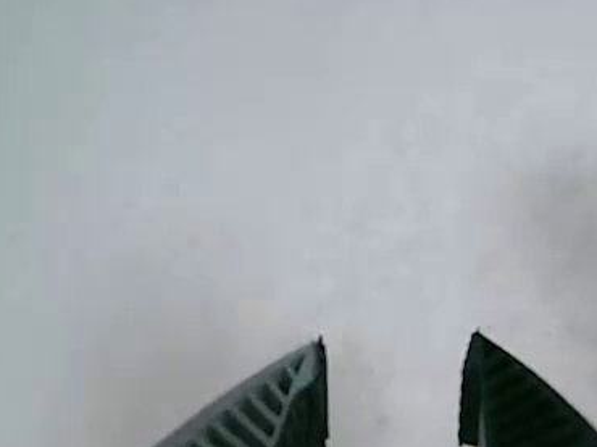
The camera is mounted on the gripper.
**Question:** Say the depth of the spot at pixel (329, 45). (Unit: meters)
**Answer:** 0.309 m.

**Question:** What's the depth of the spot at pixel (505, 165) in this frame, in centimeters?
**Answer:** 24.6 cm.

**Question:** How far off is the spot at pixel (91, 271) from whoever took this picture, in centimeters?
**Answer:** 27.7 cm.

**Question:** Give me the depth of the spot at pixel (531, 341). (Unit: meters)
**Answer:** 0.208 m.

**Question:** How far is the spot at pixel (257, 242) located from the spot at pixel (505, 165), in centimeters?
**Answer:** 9.1 cm.

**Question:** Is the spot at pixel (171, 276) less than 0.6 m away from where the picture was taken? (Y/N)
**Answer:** Y.

